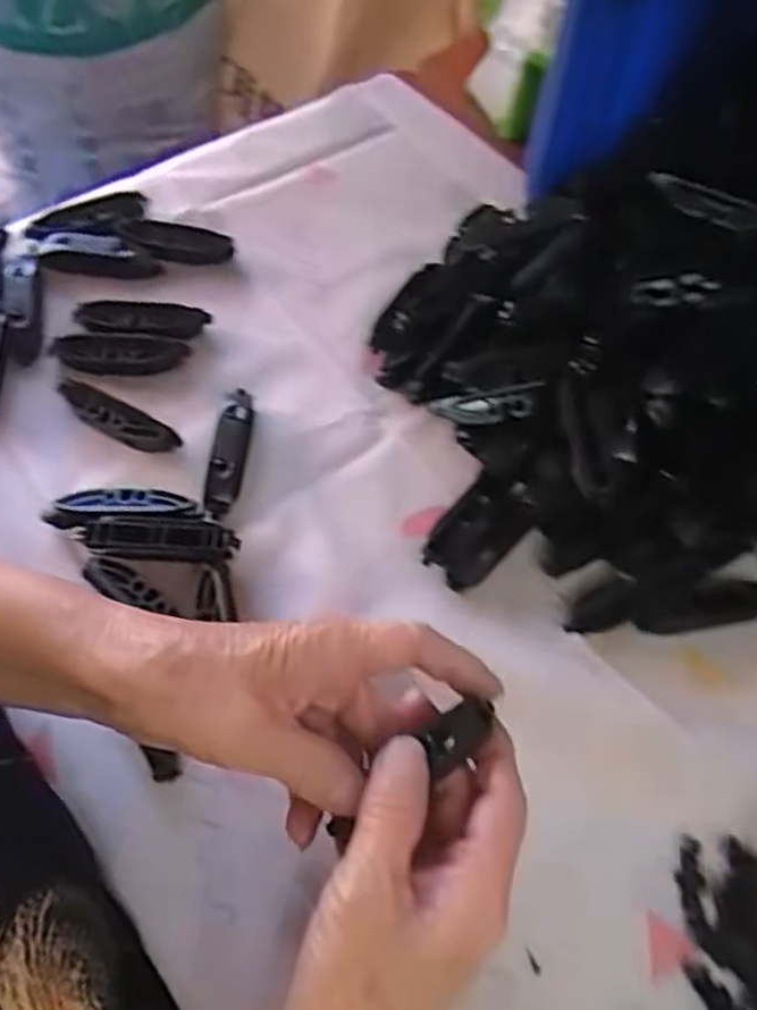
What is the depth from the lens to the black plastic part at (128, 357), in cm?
48.4
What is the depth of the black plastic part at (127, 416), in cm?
46.2
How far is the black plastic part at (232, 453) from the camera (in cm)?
45.7
